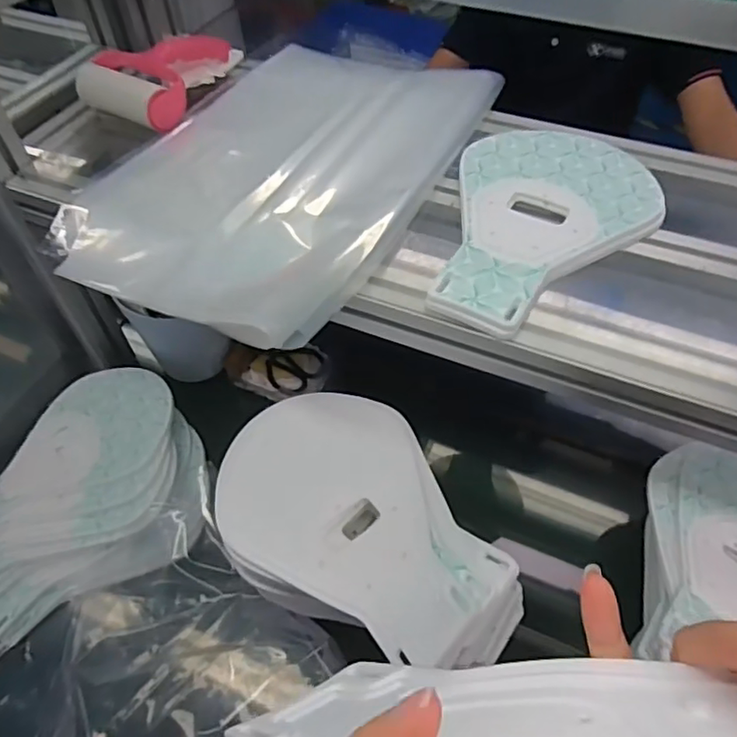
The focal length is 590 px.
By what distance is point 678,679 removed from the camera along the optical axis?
0.190 m

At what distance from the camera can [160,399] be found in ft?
2.241

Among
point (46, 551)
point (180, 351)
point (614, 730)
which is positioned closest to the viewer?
point (614, 730)

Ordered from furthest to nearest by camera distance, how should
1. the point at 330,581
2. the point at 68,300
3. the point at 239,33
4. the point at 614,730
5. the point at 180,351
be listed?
the point at 239,33, the point at 180,351, the point at 68,300, the point at 330,581, the point at 614,730

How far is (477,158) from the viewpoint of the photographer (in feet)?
1.774

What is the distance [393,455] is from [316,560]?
0.113m

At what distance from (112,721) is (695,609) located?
52.5 centimetres

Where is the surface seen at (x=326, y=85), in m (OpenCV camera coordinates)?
(-0.044, -0.299, 0.623)

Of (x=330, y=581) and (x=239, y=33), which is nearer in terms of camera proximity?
(x=330, y=581)

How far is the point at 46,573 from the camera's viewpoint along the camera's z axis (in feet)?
1.993

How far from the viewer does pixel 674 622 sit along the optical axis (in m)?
0.477

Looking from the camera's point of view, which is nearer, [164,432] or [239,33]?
[164,432]

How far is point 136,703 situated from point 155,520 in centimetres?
16.9

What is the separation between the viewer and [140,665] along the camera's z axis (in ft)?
1.862

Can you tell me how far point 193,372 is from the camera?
2.526 feet

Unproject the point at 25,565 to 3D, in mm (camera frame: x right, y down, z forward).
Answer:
(-350, 201, 601)

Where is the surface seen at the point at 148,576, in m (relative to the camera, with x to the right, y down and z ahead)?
(-0.228, 0.215, 0.609)

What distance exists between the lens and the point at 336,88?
2.045 ft

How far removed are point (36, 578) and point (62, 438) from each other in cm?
15.2

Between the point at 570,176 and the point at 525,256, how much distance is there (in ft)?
0.389

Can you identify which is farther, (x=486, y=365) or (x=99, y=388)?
(x=99, y=388)

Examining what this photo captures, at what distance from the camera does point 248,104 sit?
0.600 meters

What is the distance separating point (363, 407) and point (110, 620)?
327mm
